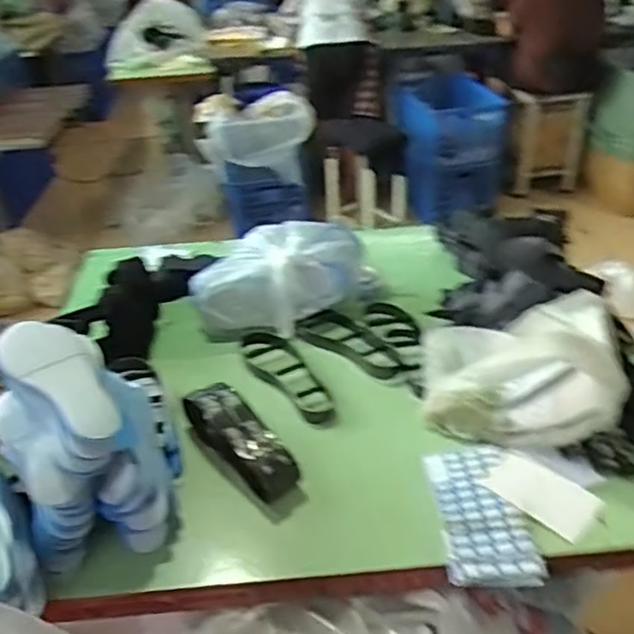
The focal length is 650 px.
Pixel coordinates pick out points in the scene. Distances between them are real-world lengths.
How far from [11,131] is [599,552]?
1644 mm

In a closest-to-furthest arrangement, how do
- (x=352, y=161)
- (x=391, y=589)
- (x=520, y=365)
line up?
(x=391, y=589)
(x=520, y=365)
(x=352, y=161)

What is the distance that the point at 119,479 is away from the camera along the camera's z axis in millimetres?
874

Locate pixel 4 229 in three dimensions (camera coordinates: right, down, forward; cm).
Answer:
(-112.7, -31.7, 235.6)

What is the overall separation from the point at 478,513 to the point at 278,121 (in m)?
2.091

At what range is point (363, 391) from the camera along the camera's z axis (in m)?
1.196

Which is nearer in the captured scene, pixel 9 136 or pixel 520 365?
pixel 520 365

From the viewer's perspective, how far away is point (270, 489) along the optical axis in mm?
986

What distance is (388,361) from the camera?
1.261 meters

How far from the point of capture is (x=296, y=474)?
0.995 metres

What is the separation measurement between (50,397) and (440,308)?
849 millimetres

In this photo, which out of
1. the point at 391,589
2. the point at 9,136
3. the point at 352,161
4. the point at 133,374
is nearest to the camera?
the point at 391,589

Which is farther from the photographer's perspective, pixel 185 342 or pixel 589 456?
pixel 185 342

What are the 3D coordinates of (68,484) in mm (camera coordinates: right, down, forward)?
(-309, 208, 811)

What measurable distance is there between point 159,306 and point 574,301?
813 millimetres

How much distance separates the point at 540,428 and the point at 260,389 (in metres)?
0.494

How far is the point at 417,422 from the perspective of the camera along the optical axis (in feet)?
3.690

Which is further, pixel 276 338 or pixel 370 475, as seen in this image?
pixel 276 338

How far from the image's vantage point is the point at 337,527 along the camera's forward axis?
1.054 m

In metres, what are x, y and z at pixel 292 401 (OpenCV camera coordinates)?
(-0.043, 0.148, 1.146)

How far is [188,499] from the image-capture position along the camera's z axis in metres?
1.082

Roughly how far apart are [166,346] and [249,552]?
0.460 metres

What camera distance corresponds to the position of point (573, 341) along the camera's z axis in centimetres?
99.5
